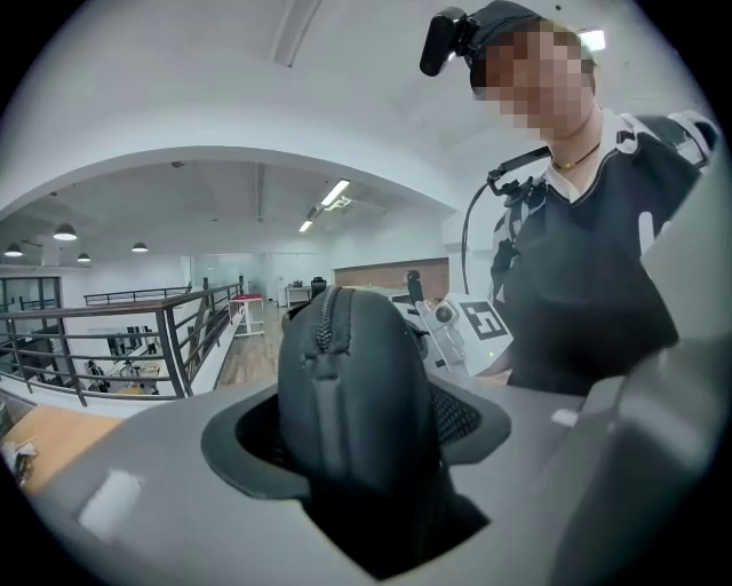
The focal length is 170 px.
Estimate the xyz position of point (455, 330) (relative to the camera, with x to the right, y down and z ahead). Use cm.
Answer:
(9.9, 4.2, 16.7)

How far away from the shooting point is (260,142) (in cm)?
100.4

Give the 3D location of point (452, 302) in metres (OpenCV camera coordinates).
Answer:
(0.101, 0.014, 0.180)

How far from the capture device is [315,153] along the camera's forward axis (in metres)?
1.255

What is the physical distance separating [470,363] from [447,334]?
0.122ft

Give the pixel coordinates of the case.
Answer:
(349, 395)

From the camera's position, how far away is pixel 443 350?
0.530 feet

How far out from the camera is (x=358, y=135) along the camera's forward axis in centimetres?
144.8

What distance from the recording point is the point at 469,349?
153mm

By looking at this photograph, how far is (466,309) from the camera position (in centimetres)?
17.6

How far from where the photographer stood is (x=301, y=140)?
117.4 cm

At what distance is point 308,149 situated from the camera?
4.000 ft
